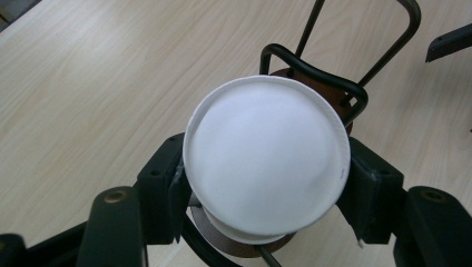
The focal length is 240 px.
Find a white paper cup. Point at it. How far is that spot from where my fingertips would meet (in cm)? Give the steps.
Where the fingertips would meet: pixel (256, 149), depth ≈ 11.4 cm
White paper cup: pixel (267, 154), depth ≈ 7.7 cm
Ahead = object depth − fingertip depth = 7.7 − 11.4 = -3.7 cm
Right of the fingertips ≈ 0.0 cm
Down from the fingertips ≈ -0.1 cm
Straight-line distance = √(ahead² + right² + down²) = √((-3.7)² + 0.0² + (-0.1)²) = 3.7 cm
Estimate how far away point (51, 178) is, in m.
0.237
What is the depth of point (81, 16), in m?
0.309
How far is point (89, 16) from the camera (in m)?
0.309
